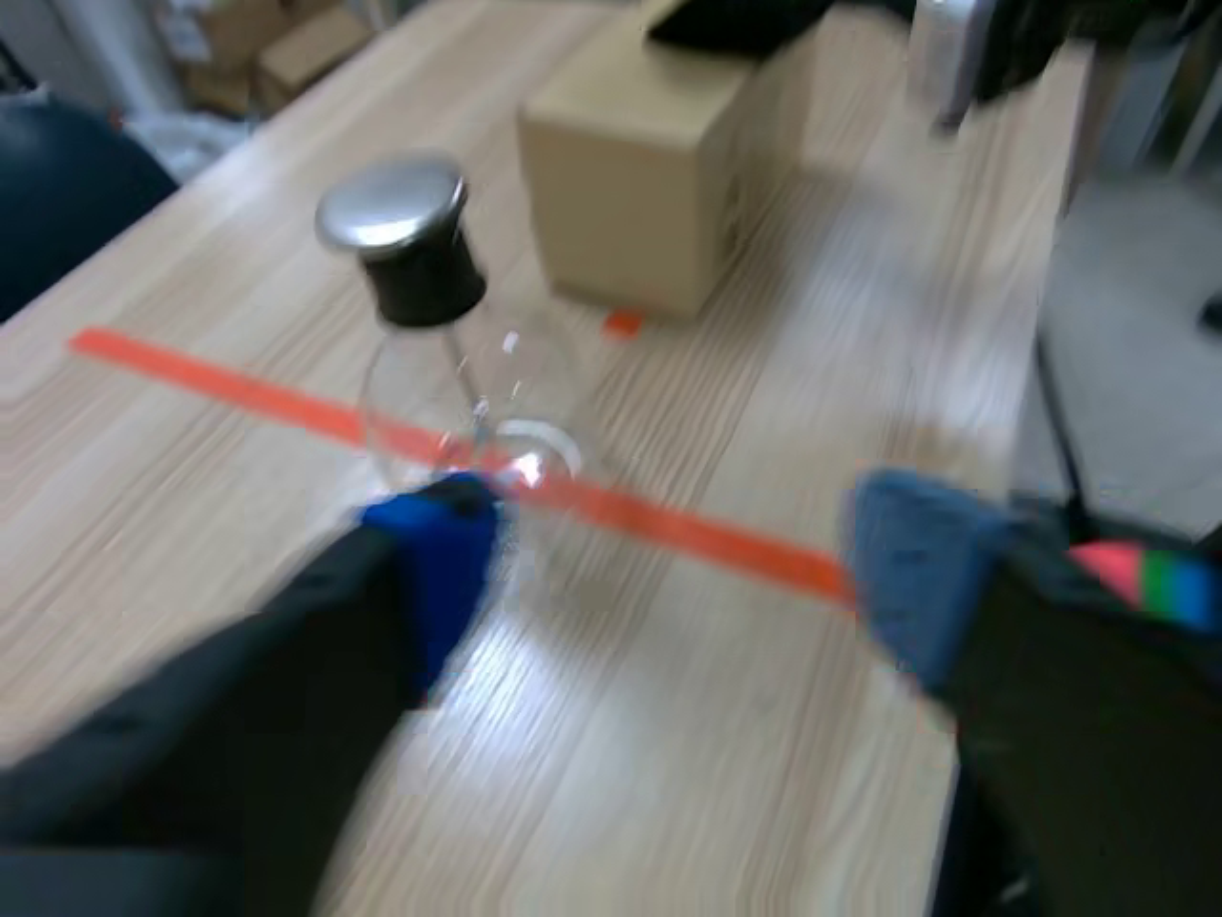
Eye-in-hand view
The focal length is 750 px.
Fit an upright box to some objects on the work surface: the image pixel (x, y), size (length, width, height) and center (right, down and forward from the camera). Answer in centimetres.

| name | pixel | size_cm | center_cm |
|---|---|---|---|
| clear glass bottle | [455, 383] | [8.1, 5.0, 15.2] | [-5.5, -2.8, 28.9] |

